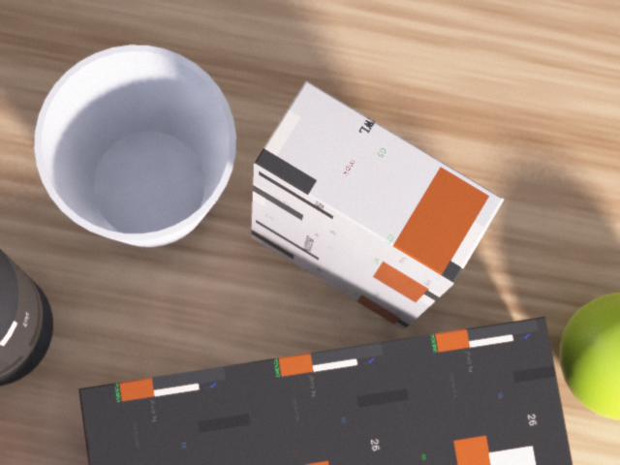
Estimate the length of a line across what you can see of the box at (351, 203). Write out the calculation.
True size ≈ 8.9 cm
Endpoints: (263, 150), (461, 269)
Size in pixels = √((461 − 263)² + (269 − 150)²) = 231 px
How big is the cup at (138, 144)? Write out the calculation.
True size ≈ 8.7 cm
Endpoints: (43, 106), (227, 179)
Size in pixels = √((227 − 43)² + (179 − 106)²) = 198 px
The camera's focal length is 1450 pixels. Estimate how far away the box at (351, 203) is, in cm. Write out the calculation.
Distance = focal length × true size / size in pixels = 1450 × 8.9 / 231 = 55.9 cm
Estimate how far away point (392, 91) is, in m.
0.75
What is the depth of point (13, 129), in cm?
73.6
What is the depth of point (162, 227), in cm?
72.7
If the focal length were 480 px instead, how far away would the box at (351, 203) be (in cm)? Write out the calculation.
Distance = focal length × true size / size in pixels = 480 × 8.9 / 231 = 18.5 cm
